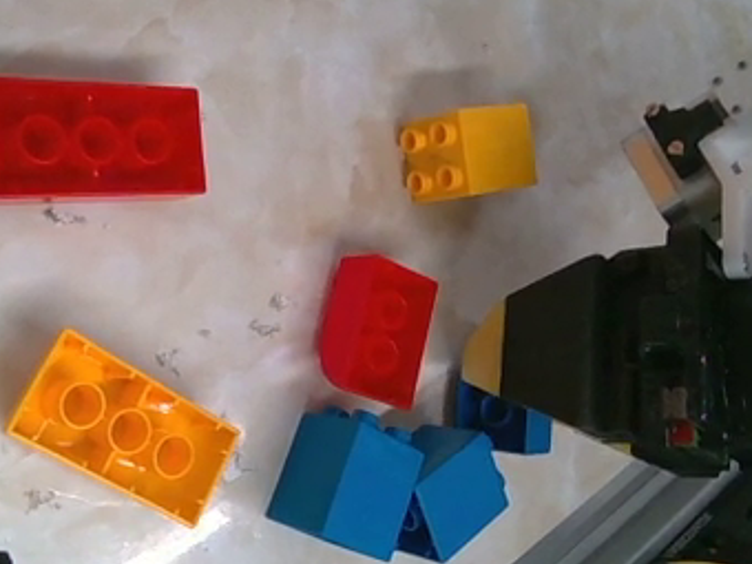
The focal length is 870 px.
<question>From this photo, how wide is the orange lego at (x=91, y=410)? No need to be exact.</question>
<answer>roughly 30 mm</answer>
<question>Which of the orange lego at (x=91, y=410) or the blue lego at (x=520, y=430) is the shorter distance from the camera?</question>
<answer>The orange lego is in front.</answer>
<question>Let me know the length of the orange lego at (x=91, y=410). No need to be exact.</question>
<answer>It's 62 mm long.</answer>
